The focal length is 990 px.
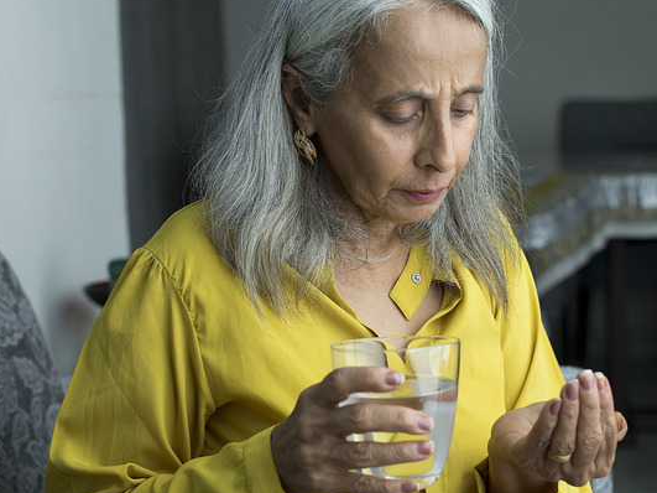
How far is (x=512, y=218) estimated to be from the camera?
1429 mm

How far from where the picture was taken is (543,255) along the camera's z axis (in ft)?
10.2

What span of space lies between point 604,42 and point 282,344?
4.26 meters

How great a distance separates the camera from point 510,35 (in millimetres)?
4930

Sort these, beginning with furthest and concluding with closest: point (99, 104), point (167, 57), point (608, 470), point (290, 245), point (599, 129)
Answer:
point (599, 129) → point (167, 57) → point (99, 104) → point (290, 245) → point (608, 470)

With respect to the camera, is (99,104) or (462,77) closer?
(462,77)

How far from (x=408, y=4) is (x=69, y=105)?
4.94 ft

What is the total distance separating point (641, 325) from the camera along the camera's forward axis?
4984 millimetres

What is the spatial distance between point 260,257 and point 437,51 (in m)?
0.30

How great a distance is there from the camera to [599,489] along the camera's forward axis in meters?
1.47

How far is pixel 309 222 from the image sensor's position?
1.19 m

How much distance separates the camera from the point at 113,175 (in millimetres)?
2835

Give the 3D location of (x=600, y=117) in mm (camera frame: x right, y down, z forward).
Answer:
(1365, -649, 4921)

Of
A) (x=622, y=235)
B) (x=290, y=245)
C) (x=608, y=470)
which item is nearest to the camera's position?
(x=608, y=470)

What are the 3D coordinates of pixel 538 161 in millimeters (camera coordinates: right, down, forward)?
(855, -345, 4001)

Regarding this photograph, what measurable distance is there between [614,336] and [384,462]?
8.99 feet

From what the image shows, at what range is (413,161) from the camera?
3.55 ft

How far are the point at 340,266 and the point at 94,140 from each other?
1.61 metres

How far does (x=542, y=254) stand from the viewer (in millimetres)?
3111

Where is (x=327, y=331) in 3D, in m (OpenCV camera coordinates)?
(0.00, 0.10, 1.13)

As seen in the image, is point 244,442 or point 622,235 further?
point 622,235

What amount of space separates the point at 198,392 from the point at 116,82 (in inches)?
76.9

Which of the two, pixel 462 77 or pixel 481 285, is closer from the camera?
pixel 462 77
